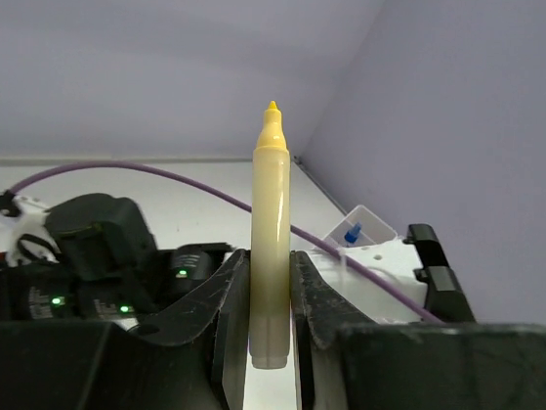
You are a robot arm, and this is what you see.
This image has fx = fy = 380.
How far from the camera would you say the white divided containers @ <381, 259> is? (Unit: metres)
About 0.329 meters
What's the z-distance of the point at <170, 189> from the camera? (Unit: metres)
About 0.753 meters
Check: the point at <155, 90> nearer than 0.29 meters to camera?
No
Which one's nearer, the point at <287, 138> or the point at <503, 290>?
The point at <503, 290>
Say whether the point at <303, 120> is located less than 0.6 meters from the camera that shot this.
No
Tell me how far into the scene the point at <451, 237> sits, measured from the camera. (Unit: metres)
About 0.835 meters
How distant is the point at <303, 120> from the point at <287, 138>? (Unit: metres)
About 0.063 meters
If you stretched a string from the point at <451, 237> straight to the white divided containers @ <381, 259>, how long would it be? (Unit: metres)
About 0.591 meters
